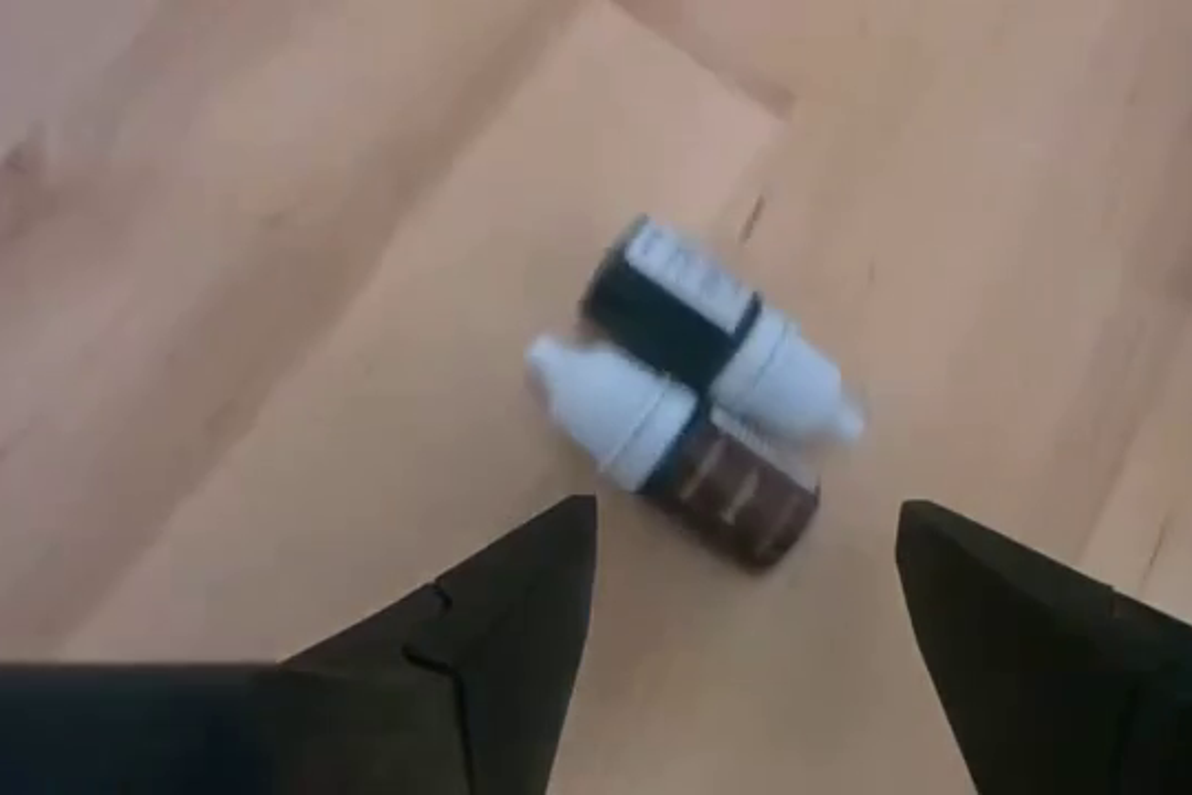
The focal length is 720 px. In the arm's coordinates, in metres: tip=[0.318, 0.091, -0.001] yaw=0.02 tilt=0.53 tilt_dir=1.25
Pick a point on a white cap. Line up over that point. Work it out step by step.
White cap: pixel (619, 407)
Spot straight below the gripper: (763, 523)
Offset right in the image ≈ -0.022 m
Offset up in the image ≈ 0.017 m
Image right, in the arm's axes = (cos(yaw), sin(yaw)) = (cos(0.02), sin(0.02)) = (1.000, 0.020)
Image up, in the arm's axes = (-sin(yaw), cos(yaw)) = (-0.020, 1.000)
Move = offset right × image right + offset up × image up = -0.022 × (1.000, 0.020) + 0.017 × (-0.020, 1.000) = (-0.022, 0.017) m
Goal = tip + move = (0.318, 0.091) + (-0.022, 0.017) = (0.296, 0.108) m
Length of the move = √((-0.022)² + 0.017²) = 0.028 m
Already lined up (within 0.02 m)? 0.028 ≥ 0.02, so no
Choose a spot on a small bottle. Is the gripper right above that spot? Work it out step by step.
Small bottle: pixel (678, 453)
Spot straight below the gripper: (763, 523)
Offset right in the image ≈ -0.013 m
Offset up in the image ≈ 0.010 m
Image right, in the arm's axes = (cos(yaw), sin(yaw)) = (cos(0.02), sin(0.02)) = (1.000, 0.020)
Image up, in the arm's axes = (-sin(yaw), cos(yaw)) = (-0.020, 1.000)
Move = offset right × image right + offset up × image up = -0.013 × (1.000, 0.020) + 0.010 × (-0.020, 1.000) = (-0.013, 0.010) m
Goal = tip + move = (0.318, 0.091) + (-0.013, 0.010) = (0.305, 0.101) m
Length of the move = √((-0.013)² + 0.010²) = 0.016 m
Lined up (within 0.02 m)? 0.016 < 0.02, so yes
